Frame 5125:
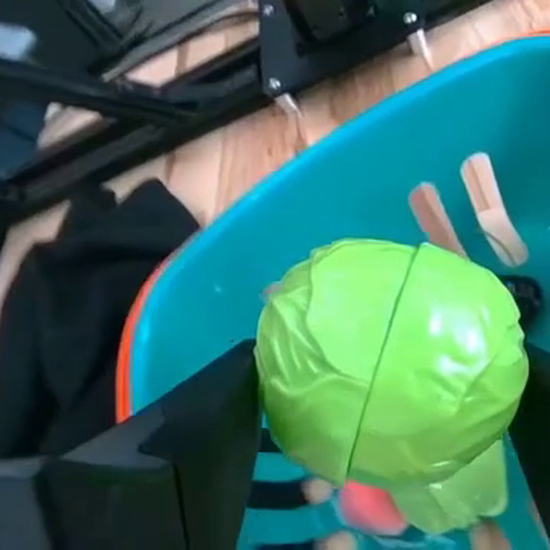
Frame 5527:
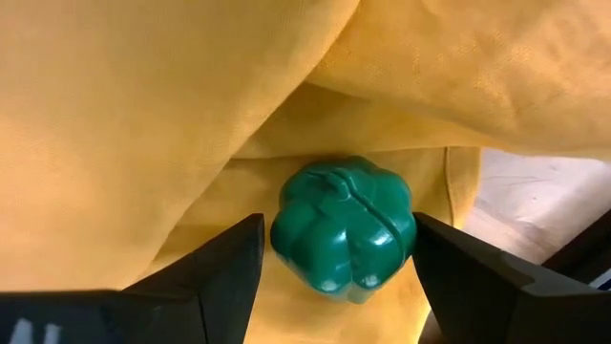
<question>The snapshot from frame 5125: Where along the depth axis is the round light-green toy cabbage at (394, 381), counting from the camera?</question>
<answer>~3.2 in</answer>
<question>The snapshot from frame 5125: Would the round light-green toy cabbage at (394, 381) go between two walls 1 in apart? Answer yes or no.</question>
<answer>No</answer>
